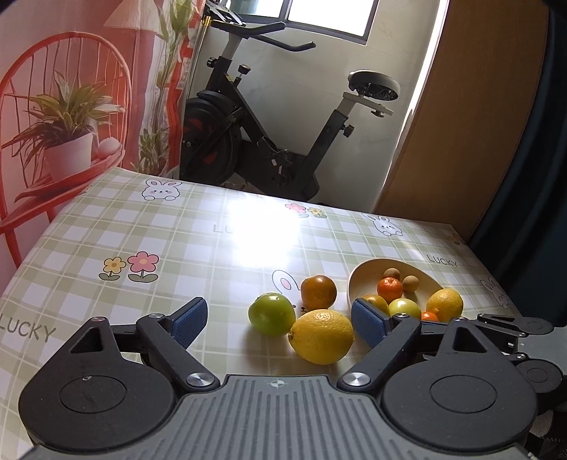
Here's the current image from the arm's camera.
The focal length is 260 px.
### Has the dark orange located at (318, 292) got more than 40 centimeters of space between it and the camera? Write 1 for yes and 0 for no.
0

### how far apart the wooden panel located at (461, 124) and the black exercise bike located at (269, 142)
No need to be exact.
65 centimeters

### Check: the cream plate located at (369, 271) nearer than 20 centimeters to camera? Write 1 for yes and 0 for no.
0

### Who is nearer to the camera, the black exercise bike located at (269, 142) or the green checked tablecloth located at (142, 226)?
The green checked tablecloth

